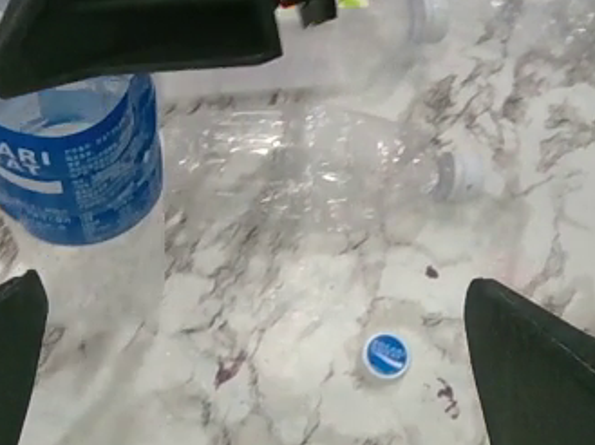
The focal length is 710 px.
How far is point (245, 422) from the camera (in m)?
0.414
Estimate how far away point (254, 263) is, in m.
0.463
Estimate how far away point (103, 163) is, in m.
0.229
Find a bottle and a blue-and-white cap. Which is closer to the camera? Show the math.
Bottle: pixel (66, 170), depth ≈ 22.4 cm
Blue-and-white cap: pixel (384, 353), depth ≈ 42.5 cm
Depths: 22.4 < 42.5
Answer: bottle
